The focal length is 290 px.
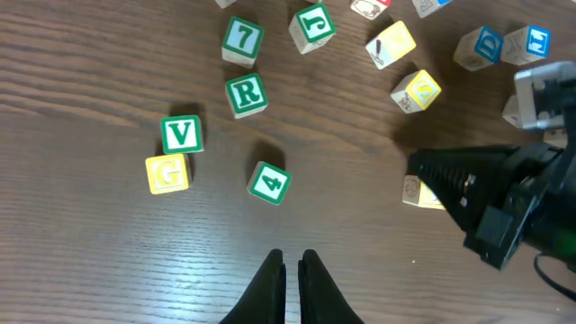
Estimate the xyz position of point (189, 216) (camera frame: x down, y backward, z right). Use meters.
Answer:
(0.051, -0.274, -0.094)

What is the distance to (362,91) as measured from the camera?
308mm

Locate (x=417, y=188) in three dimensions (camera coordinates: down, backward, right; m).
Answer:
(0.027, -0.304, 0.132)

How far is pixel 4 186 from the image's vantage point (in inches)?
9.52

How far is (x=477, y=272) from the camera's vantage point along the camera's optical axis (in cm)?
34.4

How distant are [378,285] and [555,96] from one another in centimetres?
23.4

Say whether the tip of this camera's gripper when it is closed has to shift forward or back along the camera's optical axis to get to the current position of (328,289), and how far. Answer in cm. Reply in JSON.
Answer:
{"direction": "back", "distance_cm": 2.9}

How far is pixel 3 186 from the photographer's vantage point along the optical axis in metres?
0.242

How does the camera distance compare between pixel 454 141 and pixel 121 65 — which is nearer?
pixel 121 65

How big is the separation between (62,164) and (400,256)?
34.2 cm

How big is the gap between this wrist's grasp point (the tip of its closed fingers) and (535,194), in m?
0.167

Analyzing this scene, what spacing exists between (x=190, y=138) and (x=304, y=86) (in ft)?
0.406

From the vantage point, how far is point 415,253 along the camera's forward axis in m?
0.326

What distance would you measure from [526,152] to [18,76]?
16.11 inches

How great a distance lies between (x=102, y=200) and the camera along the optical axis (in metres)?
0.258

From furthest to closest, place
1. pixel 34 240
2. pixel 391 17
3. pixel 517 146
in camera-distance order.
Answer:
1. pixel 391 17
2. pixel 34 240
3. pixel 517 146

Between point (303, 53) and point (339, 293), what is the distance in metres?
0.267

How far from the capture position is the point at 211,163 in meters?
0.277

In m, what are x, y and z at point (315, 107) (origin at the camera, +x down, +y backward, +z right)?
(-0.056, -0.297, 0.026)

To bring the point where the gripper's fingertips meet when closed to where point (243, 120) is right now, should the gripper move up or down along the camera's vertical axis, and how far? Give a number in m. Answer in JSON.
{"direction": "up", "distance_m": 0.074}

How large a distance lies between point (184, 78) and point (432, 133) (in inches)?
10.55

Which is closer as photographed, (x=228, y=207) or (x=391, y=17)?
(x=228, y=207)

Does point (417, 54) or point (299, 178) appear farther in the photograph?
point (417, 54)

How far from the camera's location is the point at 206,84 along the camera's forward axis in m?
0.275

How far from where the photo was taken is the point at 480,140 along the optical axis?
340 mm

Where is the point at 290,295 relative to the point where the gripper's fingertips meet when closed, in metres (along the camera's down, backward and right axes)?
(0.101, -0.200, 0.001)

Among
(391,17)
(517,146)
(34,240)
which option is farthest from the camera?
(391,17)
